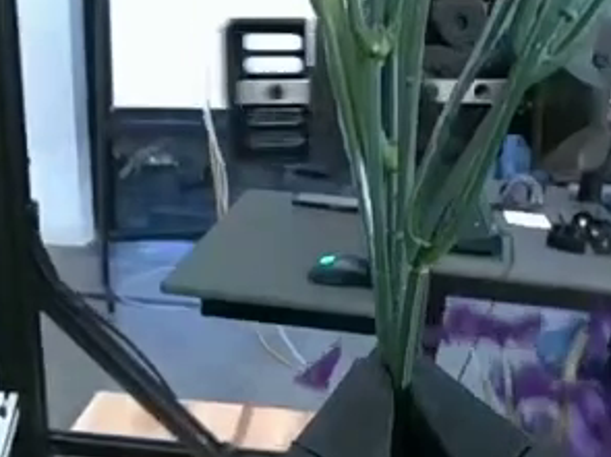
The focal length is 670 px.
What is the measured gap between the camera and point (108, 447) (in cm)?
72.7

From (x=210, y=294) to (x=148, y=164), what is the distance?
250.8 cm

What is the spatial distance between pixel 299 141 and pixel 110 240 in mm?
3451

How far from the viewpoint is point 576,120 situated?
221 millimetres

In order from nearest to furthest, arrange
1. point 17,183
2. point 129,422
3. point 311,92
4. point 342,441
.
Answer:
point 342,441, point 311,92, point 17,183, point 129,422

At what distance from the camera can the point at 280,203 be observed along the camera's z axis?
5.065ft

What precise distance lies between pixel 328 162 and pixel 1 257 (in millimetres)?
456

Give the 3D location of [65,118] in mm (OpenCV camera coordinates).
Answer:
(-1183, -538, 3413)

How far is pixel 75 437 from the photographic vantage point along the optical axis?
734 mm

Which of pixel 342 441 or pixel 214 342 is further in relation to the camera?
pixel 214 342

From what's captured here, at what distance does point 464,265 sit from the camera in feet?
3.229

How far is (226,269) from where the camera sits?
1.142 meters

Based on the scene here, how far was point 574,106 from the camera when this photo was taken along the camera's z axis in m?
0.222

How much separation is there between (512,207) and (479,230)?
261 millimetres

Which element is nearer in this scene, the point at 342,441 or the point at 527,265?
the point at 342,441

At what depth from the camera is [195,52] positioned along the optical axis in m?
3.069

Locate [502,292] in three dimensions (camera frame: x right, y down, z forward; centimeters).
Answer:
(29.1, 9.5, 97.5)

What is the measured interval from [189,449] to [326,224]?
2.656 feet

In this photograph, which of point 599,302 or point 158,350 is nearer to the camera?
point 599,302

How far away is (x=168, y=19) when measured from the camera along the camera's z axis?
118.67 inches

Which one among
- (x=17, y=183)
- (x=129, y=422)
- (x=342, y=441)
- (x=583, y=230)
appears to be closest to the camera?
(x=342, y=441)

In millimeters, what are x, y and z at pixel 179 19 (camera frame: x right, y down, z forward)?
(-547, -908, 3018)

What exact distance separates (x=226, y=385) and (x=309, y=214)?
1289mm
